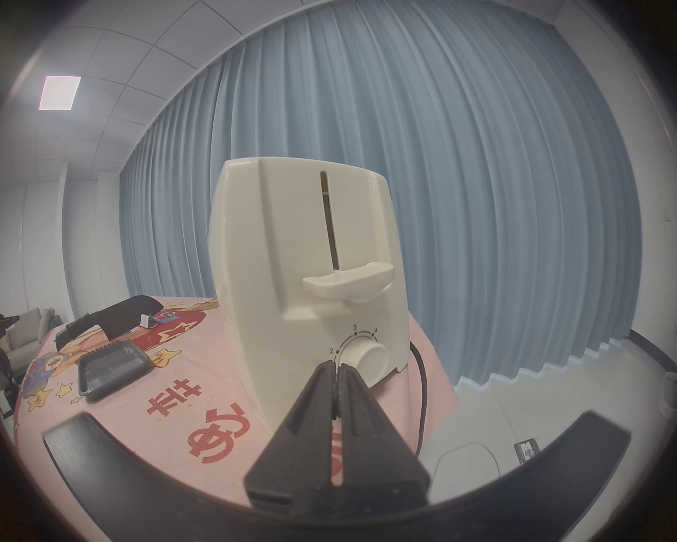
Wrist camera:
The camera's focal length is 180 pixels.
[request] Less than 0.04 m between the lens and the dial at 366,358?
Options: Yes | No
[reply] No
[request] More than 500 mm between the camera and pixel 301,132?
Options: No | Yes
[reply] Yes
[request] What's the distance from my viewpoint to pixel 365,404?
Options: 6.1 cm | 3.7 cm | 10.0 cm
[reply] 6.1 cm
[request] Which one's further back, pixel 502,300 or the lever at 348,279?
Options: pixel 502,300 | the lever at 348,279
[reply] pixel 502,300
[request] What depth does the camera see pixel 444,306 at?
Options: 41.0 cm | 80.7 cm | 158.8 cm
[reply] 80.7 cm
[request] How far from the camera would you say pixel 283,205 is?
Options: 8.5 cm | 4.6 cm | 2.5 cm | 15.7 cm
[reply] 8.5 cm
